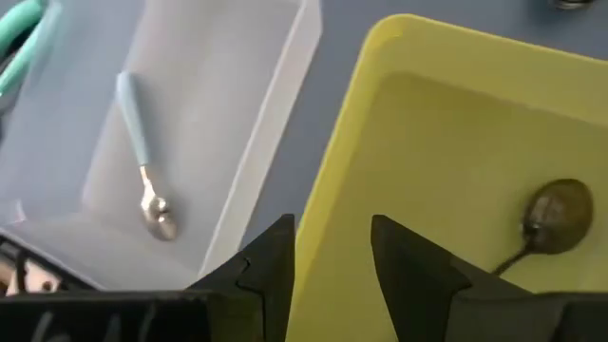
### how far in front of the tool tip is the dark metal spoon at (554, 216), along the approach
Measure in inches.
3.2

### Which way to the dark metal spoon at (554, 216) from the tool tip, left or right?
right

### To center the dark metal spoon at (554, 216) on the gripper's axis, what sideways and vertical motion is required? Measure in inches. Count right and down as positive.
6.0, 1.5

